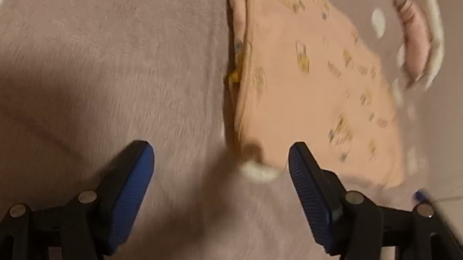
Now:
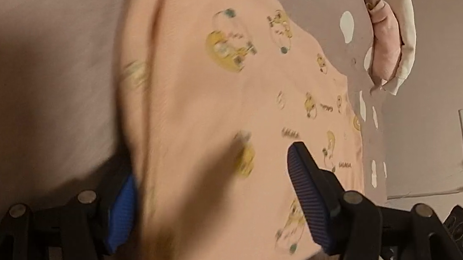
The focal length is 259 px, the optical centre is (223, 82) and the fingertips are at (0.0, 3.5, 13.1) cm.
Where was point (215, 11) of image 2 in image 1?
out of view
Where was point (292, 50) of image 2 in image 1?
[330, 20]
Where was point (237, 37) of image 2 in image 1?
out of view
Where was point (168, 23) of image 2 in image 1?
out of view
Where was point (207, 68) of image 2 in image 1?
[277, 7]
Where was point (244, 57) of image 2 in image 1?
[298, 7]
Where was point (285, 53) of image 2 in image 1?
[325, 19]
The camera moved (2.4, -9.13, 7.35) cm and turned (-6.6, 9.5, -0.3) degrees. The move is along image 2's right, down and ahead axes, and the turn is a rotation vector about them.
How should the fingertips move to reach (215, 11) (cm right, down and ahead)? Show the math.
Same point in image 1: out of view, so can't triangulate
Depth by eye: about 17.1 cm
Right of the camera = (x - centre x) * depth / focal length = (215 - 223) * 17.1 / 259 = -0.5 cm
Down from the camera = (y - centre y) * depth / focal length = (11 - 82) * 17.1 / 259 = -4.7 cm
Offset = (right, down, depth) - fingertips = (-0.5, -4.7, 17.1) - (0.0, 3.5, 13.1) = (-0.5, -8.2, 4.0) cm
Between the fingers? no
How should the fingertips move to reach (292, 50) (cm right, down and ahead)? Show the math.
Same point in image 1: (330, 20)
Lens distortion: too large to triangulate
Depth by eye: about 25.2 cm
Right of the camera: about 6.9 cm
Down from the camera: about -3.3 cm
Offset = (right, down, depth) - fingertips = (6.9, -3.3, 25.2) - (0.0, 3.5, 13.1) = (6.9, -6.8, 12.1) cm
Between the fingers? no
